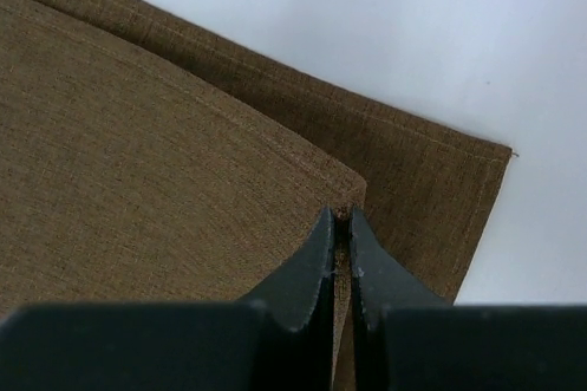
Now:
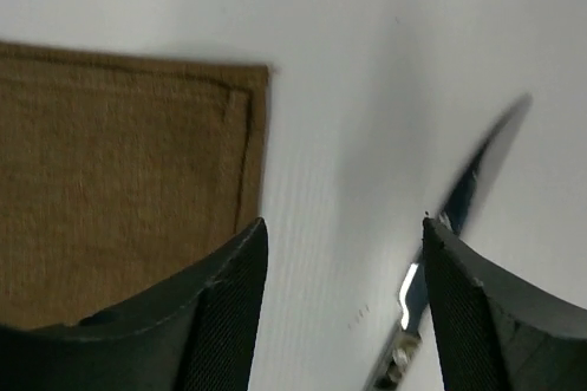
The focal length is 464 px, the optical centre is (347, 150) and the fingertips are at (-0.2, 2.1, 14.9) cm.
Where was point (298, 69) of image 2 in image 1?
[535, 158]
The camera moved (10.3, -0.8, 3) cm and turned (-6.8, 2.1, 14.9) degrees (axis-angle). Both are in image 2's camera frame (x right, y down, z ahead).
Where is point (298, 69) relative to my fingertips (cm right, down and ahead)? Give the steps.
Same point in image 1: (535, 158)
Lens distortion: small
Corrected for the turn = (535, 158) rotated by (6.8, -2.1, -14.9) degrees = (506, 57)
Disparity in x = 506 − 298 = 208 px
Pixels from centre = 506 − 347 = 159 px
Depth = (focal length × move right − pixels from centre × move ahead) / disparity = (464 × 10.3 − 159 × 3) / 208 = (4779.2 − 477) / 208 = 4302.2 / 208 = 20.7 cm
Right of the camera = (x − centre x) × depth / focal length = (298 − 347) × 20.7 / 464 = -2.2 cm
Down from the camera = (y − centre y) × depth / focal length = (69 − 150) × 20.7 / 464 = -3.6 cm
Offset = (right, down, depth) − fingertips = (-2.2, -3.6, 20.7) − (-0.2, 2.1, 14.9) = (-2.0, -5.7, 5.8) cm
Is that point where the fingertips would close? no
